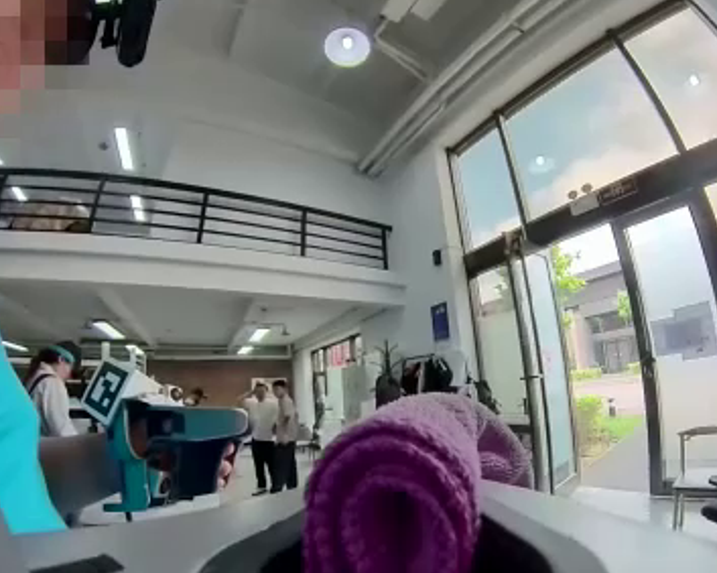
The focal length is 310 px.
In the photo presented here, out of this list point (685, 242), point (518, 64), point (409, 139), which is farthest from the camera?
point (409, 139)

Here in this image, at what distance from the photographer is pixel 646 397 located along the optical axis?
168.9 centimetres

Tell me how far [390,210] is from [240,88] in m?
3.013

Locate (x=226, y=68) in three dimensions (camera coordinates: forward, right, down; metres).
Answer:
(4.200, -2.111, -3.374)

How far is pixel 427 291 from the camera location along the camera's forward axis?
3.938 metres

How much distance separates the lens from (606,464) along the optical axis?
74.86 inches

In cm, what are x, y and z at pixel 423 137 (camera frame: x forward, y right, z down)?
(440.0, 92.8, -229.4)

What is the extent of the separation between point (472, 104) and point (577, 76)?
1.345 m

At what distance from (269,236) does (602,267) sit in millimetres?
3832

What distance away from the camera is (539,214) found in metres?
2.928

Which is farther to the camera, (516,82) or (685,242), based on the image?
(516,82)

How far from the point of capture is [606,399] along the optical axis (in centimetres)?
205.0

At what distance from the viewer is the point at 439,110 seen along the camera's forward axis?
3.831 meters

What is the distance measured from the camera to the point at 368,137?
16.905ft

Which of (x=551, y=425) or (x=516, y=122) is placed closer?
(x=551, y=425)

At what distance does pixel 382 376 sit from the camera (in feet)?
11.245

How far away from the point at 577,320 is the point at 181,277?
410.0 cm

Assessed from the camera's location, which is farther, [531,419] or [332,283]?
[332,283]

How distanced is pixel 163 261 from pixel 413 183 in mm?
3455

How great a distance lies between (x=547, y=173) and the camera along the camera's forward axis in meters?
2.882

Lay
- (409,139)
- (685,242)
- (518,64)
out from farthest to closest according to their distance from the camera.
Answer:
(409,139) > (518,64) > (685,242)

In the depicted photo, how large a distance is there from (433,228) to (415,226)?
0.414 metres

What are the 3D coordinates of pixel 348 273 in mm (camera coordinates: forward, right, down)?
(4077, -137, -177)
